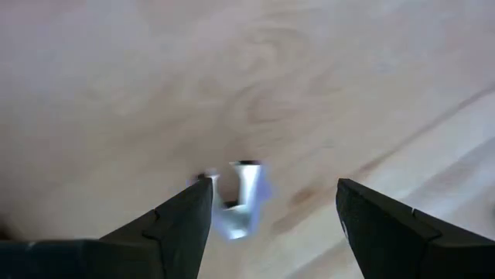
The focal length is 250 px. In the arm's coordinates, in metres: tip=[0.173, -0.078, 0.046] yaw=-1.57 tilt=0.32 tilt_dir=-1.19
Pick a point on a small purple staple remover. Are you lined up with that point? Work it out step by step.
Small purple staple remover: pixel (240, 197)
Where the gripper would land: (238, 151)
Gap right in the picture ≈ -0.002 m
Gap up in the picture ≈ -0.026 m
Picture right, in the arm's axes = (cos(yaw), sin(yaw)) = (cos(-1.57), sin(-1.57)) = (0.001, -1.000)
Picture up, in the arm's axes = (-sin(yaw), cos(yaw)) = (1.000, 0.001)
Move = gap right × picture right + gap up × picture up = -0.002 × (0.001, -1.000) + (-0.026) × (1.000, 0.001) = (-0.026, 0.002) m
Target = tip + move = (0.173, -0.078) + (-0.026, 0.002) = (0.147, -0.076) m
Distance to move = √((-0.026)² + 0.002²) = 0.026 m
Lined up (within 0.02 m)? 0.026 ≥ 0.02, so no
